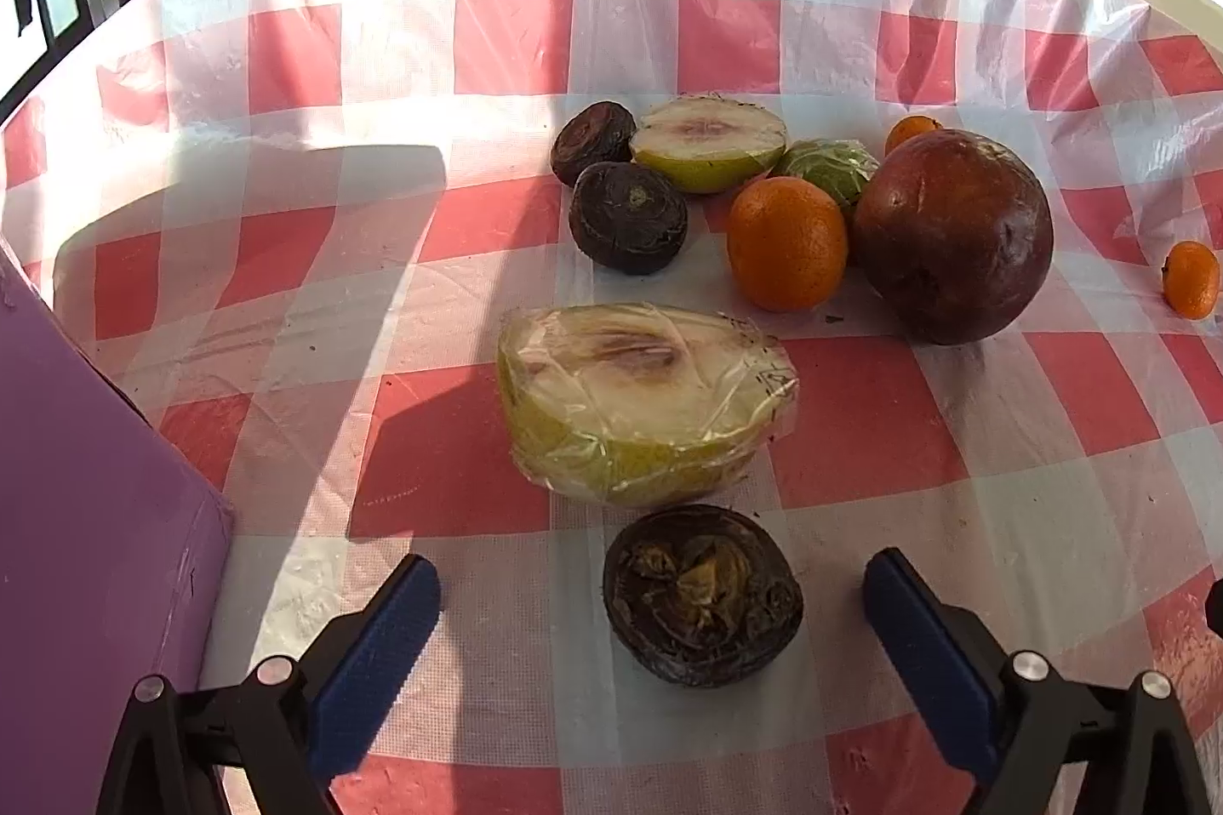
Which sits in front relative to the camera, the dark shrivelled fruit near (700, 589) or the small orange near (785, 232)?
the dark shrivelled fruit
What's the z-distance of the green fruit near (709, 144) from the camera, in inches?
7 inches
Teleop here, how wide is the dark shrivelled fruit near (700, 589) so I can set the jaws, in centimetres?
4 centimetres
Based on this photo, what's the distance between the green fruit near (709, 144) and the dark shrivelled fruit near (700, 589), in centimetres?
16 centimetres
